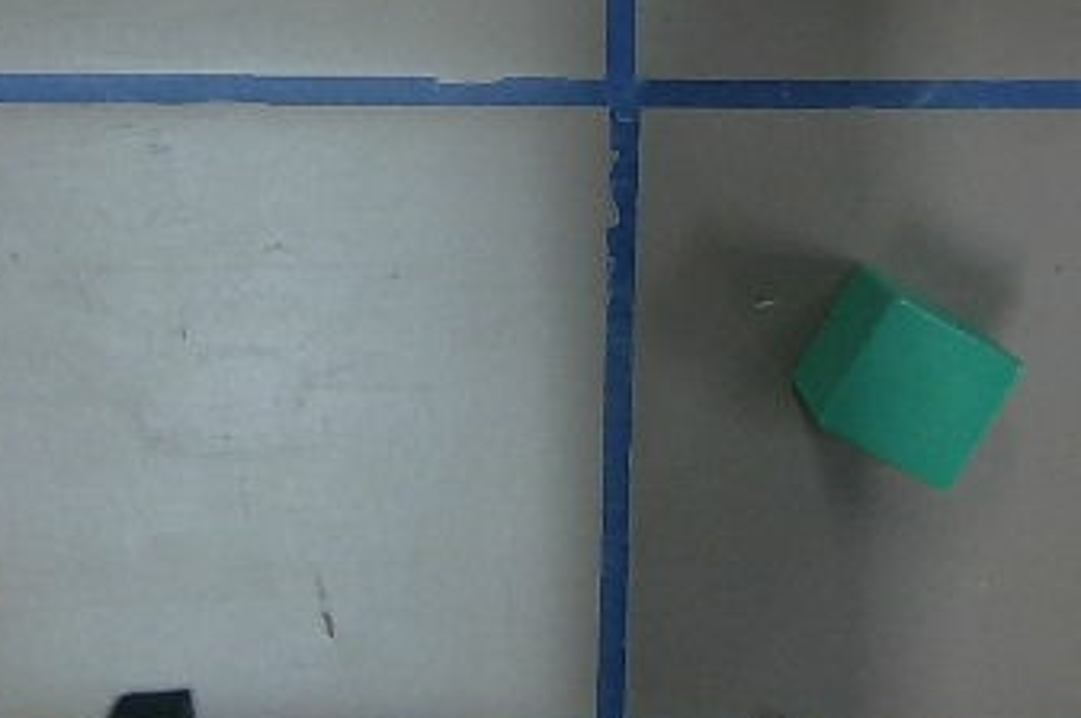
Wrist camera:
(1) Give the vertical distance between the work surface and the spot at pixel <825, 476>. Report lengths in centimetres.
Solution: It's 0.0 centimetres up.
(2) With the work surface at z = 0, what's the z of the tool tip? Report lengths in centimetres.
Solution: The tips are 35.4 centimetres up.
